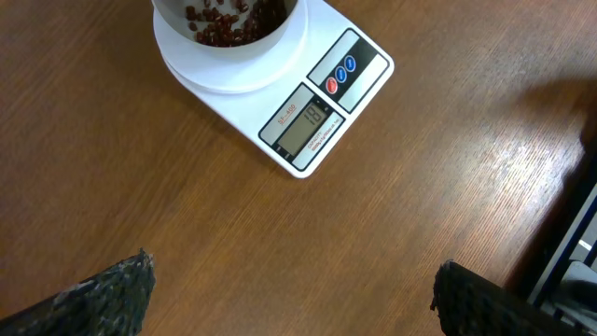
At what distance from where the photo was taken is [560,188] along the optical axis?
306 mm

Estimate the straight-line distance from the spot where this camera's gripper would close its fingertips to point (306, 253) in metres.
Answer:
0.20

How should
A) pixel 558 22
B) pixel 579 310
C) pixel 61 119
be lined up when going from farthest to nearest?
pixel 558 22, pixel 61 119, pixel 579 310

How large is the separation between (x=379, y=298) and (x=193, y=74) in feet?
0.89

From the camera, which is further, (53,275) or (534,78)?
(534,78)

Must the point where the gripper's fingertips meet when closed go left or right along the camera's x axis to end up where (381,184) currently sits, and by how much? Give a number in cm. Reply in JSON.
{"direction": "right", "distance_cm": 8.3}

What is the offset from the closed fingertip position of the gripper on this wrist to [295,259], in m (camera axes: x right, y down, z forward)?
(-0.002, 0.054, 0.197)

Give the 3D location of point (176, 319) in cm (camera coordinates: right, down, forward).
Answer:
(-11.5, 14.2, 28.3)

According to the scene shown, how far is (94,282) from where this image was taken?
7.3 cm

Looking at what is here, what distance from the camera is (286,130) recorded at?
11.27 inches

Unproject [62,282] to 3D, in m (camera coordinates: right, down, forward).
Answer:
(-0.225, 0.108, 0.285)

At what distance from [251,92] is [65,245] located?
0.23 metres

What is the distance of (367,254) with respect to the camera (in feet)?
0.96

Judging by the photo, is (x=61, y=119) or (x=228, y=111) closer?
(x=228, y=111)

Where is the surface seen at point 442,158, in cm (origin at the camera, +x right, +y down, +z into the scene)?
(14.6, -1.1, 30.7)

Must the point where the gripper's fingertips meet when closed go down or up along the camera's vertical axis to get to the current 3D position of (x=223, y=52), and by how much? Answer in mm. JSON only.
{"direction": "up", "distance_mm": 125}

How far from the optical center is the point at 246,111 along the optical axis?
0.28 m

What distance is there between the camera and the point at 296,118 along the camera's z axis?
0.29 m

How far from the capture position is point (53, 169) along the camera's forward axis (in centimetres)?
29.8

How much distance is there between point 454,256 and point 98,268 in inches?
13.61

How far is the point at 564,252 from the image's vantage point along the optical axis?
281 millimetres

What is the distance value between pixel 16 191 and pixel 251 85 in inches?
10.04

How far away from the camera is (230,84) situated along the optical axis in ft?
0.89

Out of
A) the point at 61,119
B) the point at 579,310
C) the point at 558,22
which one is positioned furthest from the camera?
the point at 558,22

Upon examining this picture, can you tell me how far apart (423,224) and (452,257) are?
0.04 m

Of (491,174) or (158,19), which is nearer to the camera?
(158,19)

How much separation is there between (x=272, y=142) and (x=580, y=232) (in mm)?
302
